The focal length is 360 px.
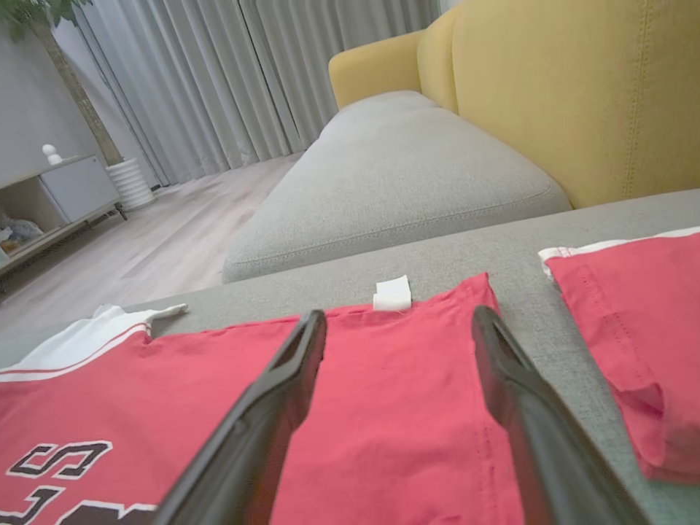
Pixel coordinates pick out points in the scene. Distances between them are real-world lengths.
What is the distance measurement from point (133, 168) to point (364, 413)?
11.382ft

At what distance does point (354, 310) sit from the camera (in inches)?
9.65

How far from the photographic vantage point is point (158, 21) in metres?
3.23

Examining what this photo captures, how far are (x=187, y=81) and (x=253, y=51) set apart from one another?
2.138ft

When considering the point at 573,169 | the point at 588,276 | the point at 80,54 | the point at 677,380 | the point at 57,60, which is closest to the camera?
the point at 677,380

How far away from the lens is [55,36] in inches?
116.28

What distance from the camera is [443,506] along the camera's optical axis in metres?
0.12

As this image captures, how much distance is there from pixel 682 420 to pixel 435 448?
89 mm

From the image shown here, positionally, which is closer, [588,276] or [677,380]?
[677,380]

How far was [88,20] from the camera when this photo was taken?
3249 mm

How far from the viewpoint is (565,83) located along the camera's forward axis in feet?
1.65

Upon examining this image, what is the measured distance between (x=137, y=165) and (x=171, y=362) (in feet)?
11.01

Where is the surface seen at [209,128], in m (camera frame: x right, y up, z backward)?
(-1.280, 1.226, -3.583)

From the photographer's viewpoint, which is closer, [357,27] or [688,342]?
[688,342]

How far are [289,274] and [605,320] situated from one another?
0.939 ft

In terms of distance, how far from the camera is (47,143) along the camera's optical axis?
108.30 inches

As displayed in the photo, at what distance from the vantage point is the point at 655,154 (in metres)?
0.39

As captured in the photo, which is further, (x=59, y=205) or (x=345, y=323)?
(x=59, y=205)

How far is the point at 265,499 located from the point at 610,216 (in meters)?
0.36

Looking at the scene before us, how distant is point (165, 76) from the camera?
341.3 cm

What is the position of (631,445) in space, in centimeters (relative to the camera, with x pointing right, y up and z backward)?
(11.1, -7.2, -12.3)

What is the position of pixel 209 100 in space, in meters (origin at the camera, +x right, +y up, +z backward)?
(-1.238, 1.434, -3.476)

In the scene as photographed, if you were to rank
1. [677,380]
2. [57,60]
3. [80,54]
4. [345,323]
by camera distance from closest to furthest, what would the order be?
[677,380] → [345,323] → [57,60] → [80,54]
